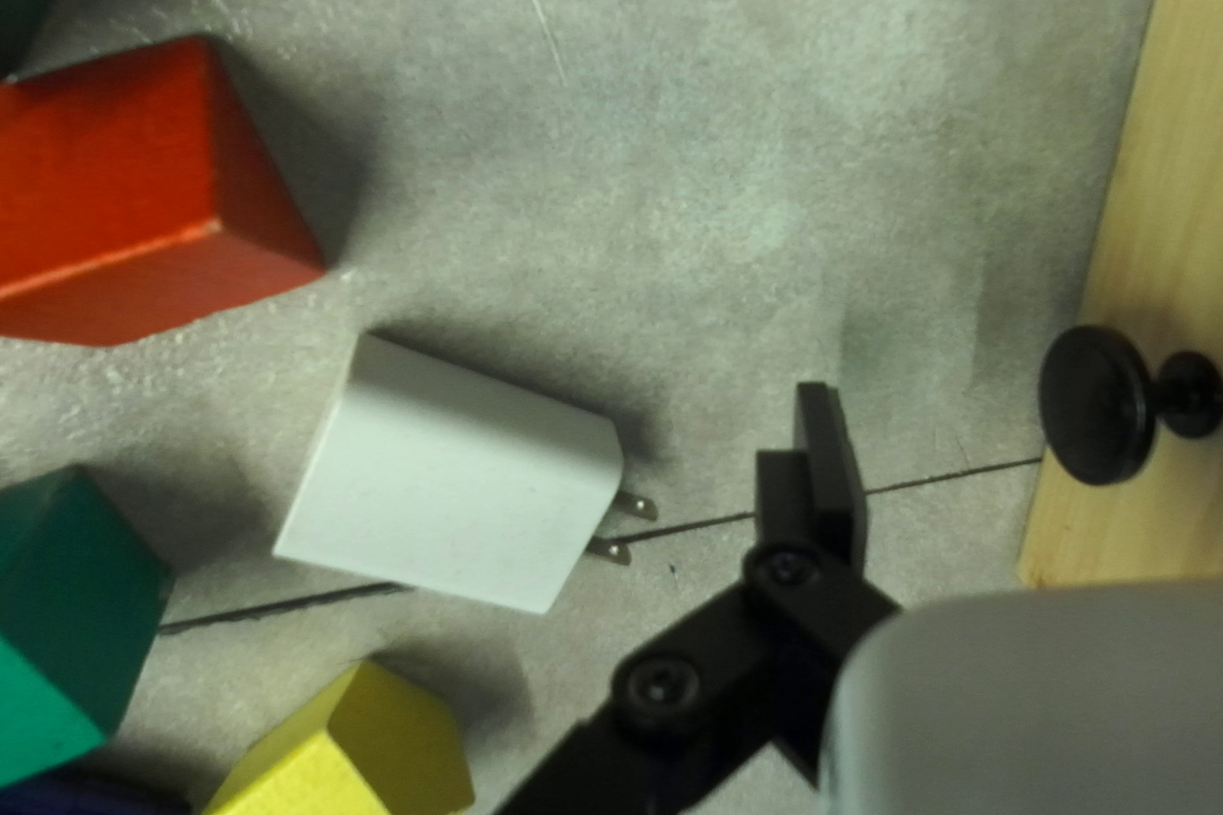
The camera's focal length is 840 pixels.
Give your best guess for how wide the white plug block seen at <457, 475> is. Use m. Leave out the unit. 0.052
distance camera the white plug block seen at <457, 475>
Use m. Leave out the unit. 0.150
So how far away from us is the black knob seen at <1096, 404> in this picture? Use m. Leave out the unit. 0.165
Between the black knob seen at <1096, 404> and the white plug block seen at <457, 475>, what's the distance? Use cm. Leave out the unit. 12.2
